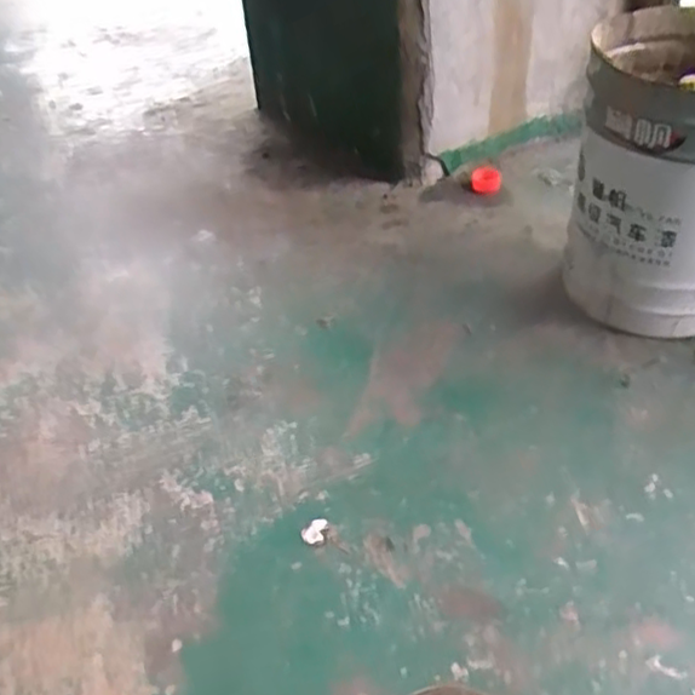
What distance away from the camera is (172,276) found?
1270 millimetres

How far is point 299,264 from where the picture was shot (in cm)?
130.9

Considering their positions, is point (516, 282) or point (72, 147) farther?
point (72, 147)

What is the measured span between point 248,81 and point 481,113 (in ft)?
1.748

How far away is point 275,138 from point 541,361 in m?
0.851

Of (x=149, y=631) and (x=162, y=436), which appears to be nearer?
(x=149, y=631)

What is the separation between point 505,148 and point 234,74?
2.252ft

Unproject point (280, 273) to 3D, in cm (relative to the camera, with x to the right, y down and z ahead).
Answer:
(-10.2, -11.3, 126.2)

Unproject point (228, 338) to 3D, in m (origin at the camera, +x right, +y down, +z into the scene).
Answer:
(-0.165, -0.012, 1.137)

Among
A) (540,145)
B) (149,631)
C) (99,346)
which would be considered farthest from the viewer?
(540,145)

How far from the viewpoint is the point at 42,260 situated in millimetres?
1412

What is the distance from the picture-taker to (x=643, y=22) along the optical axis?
1.052 metres

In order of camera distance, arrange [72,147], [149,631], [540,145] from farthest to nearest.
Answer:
[72,147] > [540,145] > [149,631]

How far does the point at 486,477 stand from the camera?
0.889 meters

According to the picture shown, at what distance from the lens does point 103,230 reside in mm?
1381

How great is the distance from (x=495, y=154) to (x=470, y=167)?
0.052 m

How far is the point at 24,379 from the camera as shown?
111.3cm

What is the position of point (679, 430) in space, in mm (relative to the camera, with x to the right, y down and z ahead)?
(384, 96, 922)

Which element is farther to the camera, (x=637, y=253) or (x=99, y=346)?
(x=99, y=346)

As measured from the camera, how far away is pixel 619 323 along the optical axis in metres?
1.067

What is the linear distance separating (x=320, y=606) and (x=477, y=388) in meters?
0.352

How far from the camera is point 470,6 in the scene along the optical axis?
135.0 cm

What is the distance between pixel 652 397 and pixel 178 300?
66.8 centimetres
